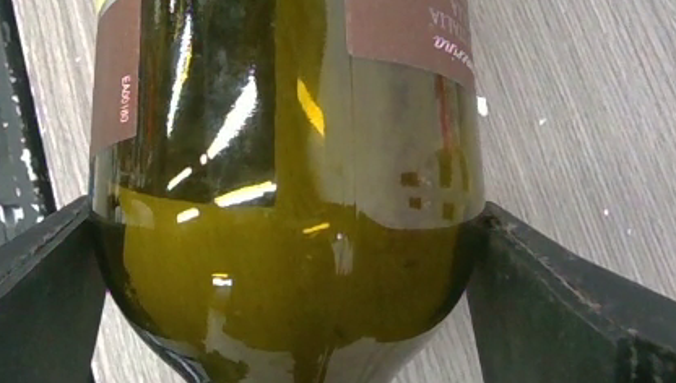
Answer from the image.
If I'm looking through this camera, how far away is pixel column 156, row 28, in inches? roughly 4.3in
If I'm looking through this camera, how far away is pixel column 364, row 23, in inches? roughly 4.3in
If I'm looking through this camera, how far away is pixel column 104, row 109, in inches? roughly 4.6in
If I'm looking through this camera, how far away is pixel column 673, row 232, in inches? roughly 11.6in
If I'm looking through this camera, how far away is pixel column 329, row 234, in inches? roughly 4.1in
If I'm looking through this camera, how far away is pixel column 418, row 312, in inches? roughly 4.6in
